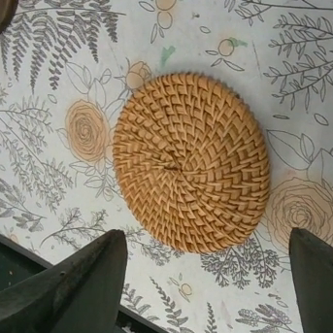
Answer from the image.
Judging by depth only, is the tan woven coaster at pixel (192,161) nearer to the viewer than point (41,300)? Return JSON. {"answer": false}
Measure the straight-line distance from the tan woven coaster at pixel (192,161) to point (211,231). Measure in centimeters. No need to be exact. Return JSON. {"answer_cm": 4}
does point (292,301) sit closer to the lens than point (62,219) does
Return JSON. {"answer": true}
